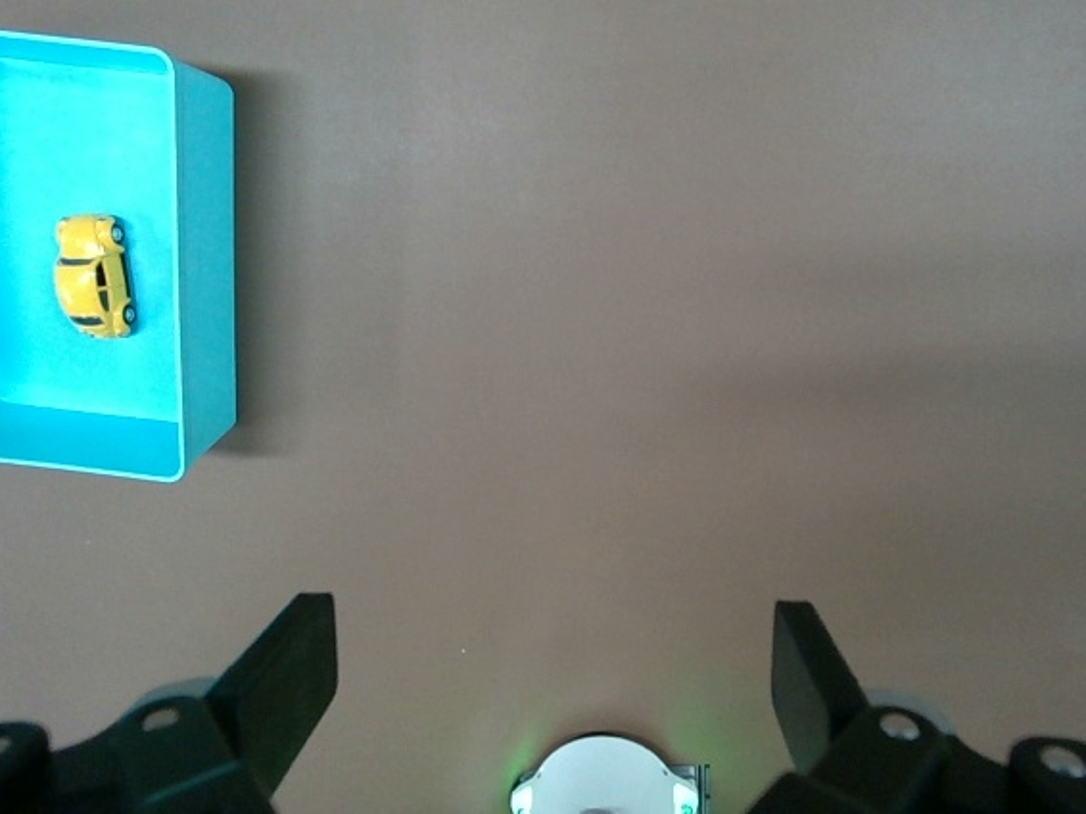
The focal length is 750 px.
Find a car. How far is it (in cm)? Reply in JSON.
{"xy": [96, 277], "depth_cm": 60.9}
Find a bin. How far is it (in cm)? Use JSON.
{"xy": [212, 260], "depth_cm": 59.3}
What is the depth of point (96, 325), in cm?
62.3
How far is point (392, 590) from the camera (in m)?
0.71
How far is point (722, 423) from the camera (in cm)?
66.0
